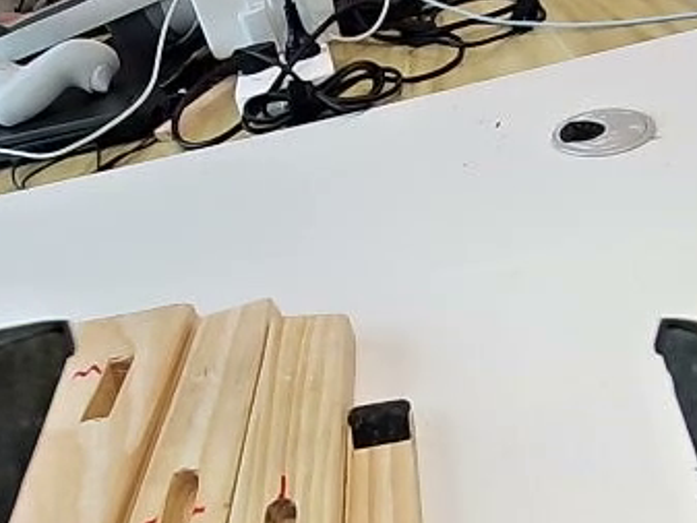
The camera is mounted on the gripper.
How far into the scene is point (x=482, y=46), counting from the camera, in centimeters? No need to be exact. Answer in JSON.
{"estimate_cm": 57}
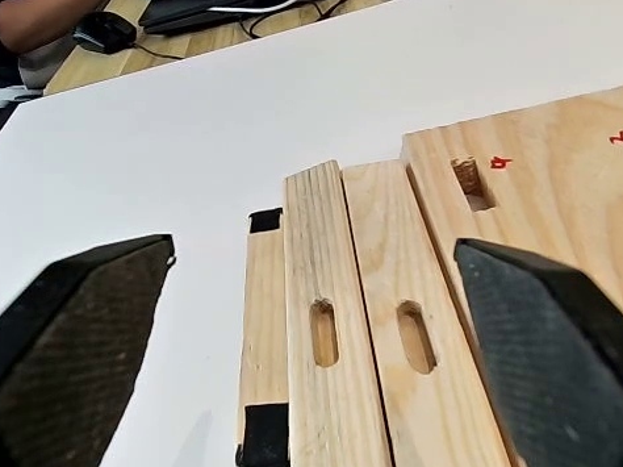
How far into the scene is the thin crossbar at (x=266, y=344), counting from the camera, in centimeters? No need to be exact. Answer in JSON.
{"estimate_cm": 17}
